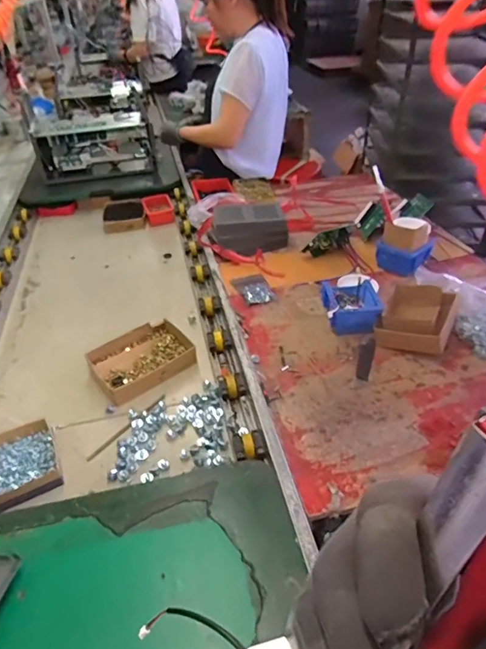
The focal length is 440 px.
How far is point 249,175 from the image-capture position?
168.3 cm

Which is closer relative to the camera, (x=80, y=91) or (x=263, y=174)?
(x=263, y=174)

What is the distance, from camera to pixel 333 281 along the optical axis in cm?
116.7

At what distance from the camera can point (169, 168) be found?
6.169ft

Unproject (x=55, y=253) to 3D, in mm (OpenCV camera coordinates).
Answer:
(-626, -237, 1480)

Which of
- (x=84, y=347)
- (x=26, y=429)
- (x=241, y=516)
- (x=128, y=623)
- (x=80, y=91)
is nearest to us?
(x=128, y=623)

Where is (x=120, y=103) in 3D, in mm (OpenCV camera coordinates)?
(-636, -1143, 2271)

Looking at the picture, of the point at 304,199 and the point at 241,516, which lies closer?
the point at 241,516

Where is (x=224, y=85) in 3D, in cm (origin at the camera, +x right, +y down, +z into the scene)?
(-6.2, -78.8, 144.2)

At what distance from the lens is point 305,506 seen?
2.252 feet

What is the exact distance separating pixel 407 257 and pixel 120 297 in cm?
80.6

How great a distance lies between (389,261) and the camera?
47.56 inches

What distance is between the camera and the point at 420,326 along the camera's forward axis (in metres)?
0.909

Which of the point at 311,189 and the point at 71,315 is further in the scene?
the point at 311,189

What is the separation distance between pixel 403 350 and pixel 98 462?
657 mm

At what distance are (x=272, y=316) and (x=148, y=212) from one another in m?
0.794

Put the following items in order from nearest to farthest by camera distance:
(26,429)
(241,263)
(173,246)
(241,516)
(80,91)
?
(241,516)
(26,429)
(241,263)
(173,246)
(80,91)

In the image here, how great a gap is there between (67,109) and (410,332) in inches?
89.97

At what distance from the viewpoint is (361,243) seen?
1367 mm

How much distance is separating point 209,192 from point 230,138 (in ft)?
0.658

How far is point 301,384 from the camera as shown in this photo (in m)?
0.885

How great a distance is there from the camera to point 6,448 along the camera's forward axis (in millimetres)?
851

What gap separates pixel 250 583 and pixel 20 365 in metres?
0.760
